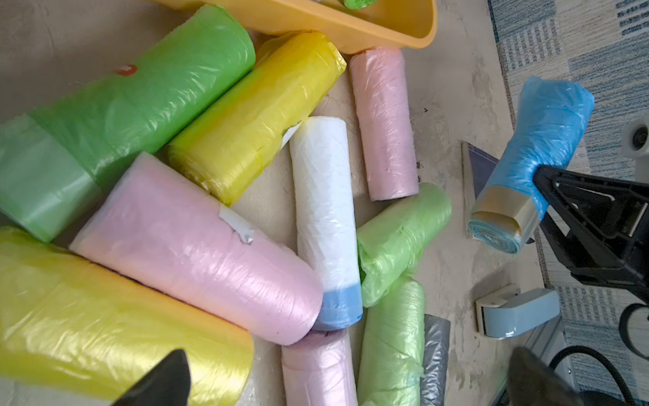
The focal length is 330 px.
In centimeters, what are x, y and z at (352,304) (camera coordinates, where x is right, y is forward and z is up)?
(2.1, 24.1, -6.7)

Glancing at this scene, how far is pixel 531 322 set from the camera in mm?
418

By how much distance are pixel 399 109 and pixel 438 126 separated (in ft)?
0.504

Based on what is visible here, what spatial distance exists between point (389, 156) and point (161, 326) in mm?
211

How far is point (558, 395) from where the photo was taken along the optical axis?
2.90 inches

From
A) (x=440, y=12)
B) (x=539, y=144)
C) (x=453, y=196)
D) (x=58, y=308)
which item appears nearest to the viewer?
(x=58, y=308)

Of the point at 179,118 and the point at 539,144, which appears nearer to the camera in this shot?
the point at 179,118

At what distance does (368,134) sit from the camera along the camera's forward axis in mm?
304

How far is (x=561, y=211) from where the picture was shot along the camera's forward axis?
24.8 cm

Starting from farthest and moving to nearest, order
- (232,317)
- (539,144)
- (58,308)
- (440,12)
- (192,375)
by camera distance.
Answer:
1. (440,12)
2. (539,144)
3. (232,317)
4. (192,375)
5. (58,308)

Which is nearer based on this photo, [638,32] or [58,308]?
[58,308]

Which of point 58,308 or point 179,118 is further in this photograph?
point 179,118

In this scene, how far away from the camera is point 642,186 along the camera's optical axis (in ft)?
0.752

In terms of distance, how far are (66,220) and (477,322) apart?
0.444 m

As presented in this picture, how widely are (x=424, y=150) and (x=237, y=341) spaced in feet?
0.964

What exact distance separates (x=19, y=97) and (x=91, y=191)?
6.4cm

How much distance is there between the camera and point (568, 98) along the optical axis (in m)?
0.251

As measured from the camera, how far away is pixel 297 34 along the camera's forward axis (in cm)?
23.5

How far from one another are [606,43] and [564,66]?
0.067 metres

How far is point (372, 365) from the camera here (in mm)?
270

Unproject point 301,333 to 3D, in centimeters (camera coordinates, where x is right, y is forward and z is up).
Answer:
(-1.3, 21.0, -7.3)

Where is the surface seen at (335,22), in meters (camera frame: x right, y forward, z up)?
(0.008, 0.213, 0.114)

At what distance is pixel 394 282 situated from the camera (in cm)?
28.2
